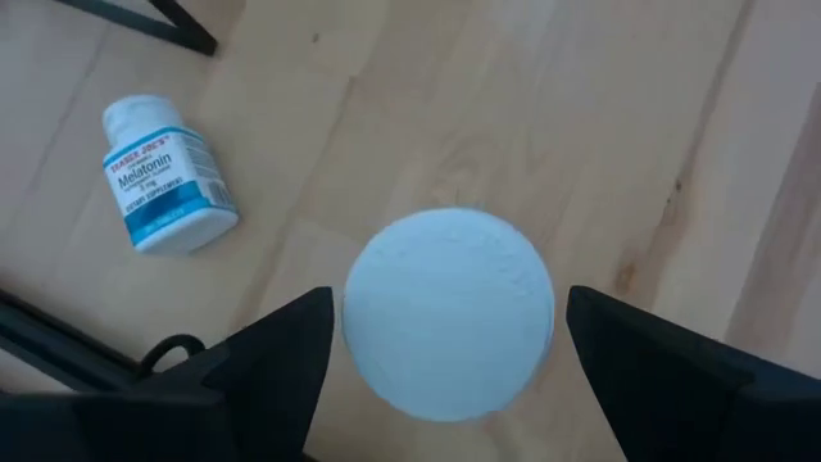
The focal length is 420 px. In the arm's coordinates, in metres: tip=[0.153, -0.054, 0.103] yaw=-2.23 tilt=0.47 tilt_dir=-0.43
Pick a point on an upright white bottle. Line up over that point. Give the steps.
Upright white bottle: at (448, 312)
Spot straight below the gripper: (452, 307)
Gap right in the picture ~ -0.001 m
Gap up in the picture ~ -0.001 m
Picture right, in the arm's axes = (cos(yaw), sin(yaw)) = (cos(-2.23), sin(-2.23)) = (-0.612, -0.790)
Picture up, in the arm's axes = (-sin(yaw), cos(yaw)) = (0.790, -0.612)
Move = gap right * picture right + gap up * picture up = -0.001 * (-0.612, -0.790) + (-0.001) * (0.790, -0.612) = (0.000, 0.001) m
New position = tip + move = (0.153, -0.054) + (0.000, 0.001) = (0.153, -0.053) m
Distance to move = sqrt(0.000**2 + 0.001**2) = 0.001 m
Lined up before the move (within 0.02 m)? 0.001 < 0.02, so yes
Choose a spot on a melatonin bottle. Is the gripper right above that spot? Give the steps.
Melatonin bottle: at (163, 193)
Spot straight below the gripper: (452, 307)
Gap right in the picture ~ -0.154 m
Gap up in the picture ~ 0.054 m
Picture right, in the arm's axes = (cos(yaw), sin(yaw)) = (cos(-2.23), sin(-2.23)) = (-0.612, -0.790)
Picture up, in the arm's axes = (-sin(yaw), cos(yaw)) = (0.790, -0.612)
Move = gap right * picture right + gap up * picture up = -0.154 * (-0.612, -0.790) + 0.054 * (0.790, -0.612) = (0.137, 0.089) m
New position = tip + move = (0.153, -0.054) + (0.137, 0.089) = (0.290, 0.035) m
Distance to move = sqrt(0.137**2 + 0.089**2) = 0.163 m
Lined up (within 0.02 m)? 0.163 >= 0.02, so no
